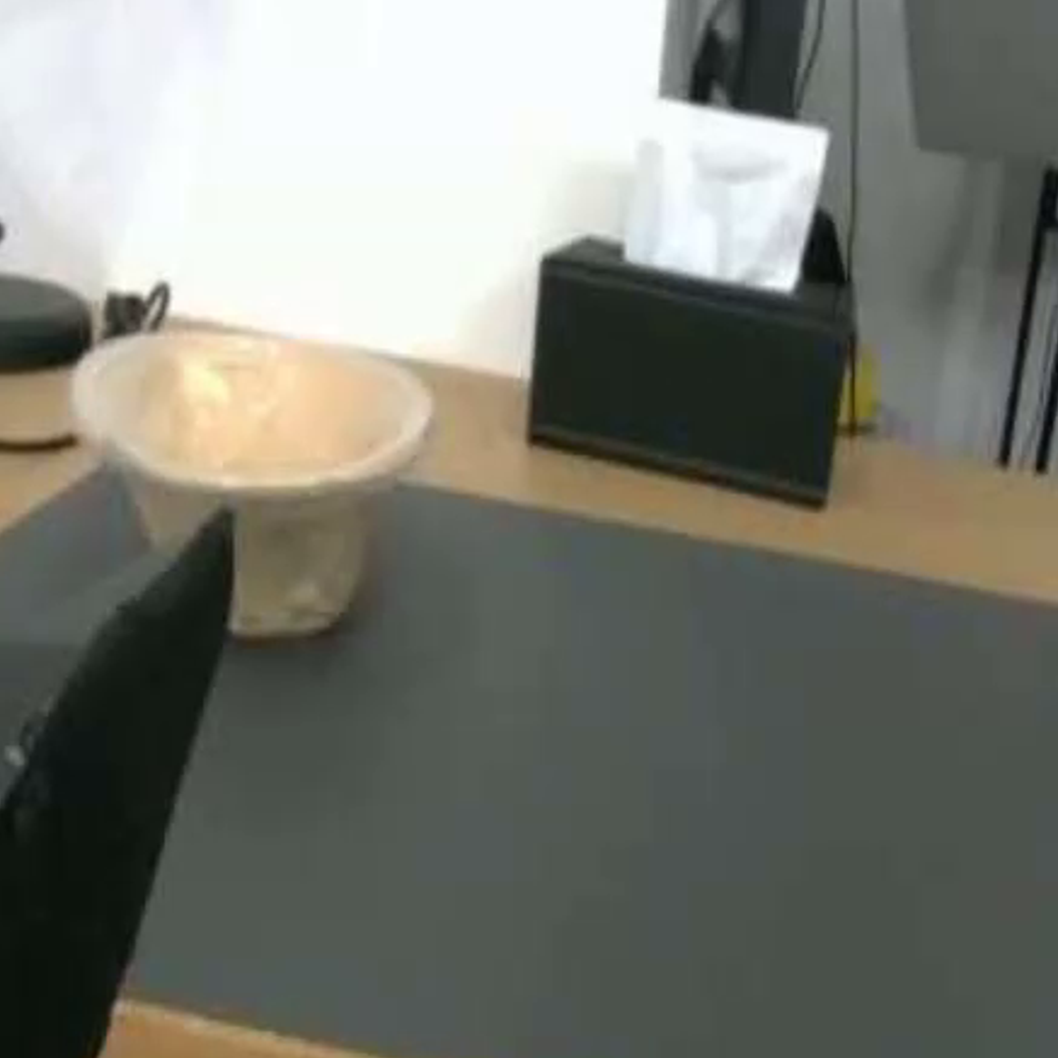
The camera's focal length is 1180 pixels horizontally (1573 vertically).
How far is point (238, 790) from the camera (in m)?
0.408
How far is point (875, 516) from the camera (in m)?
0.750
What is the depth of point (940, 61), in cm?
202.6
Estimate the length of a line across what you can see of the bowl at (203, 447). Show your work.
Real span ≈ 13.5 cm
Edge pixels: (72, 388), (370, 523)
Span in the image = √((370 − 72)² + (523 − 388)²) = 327 px
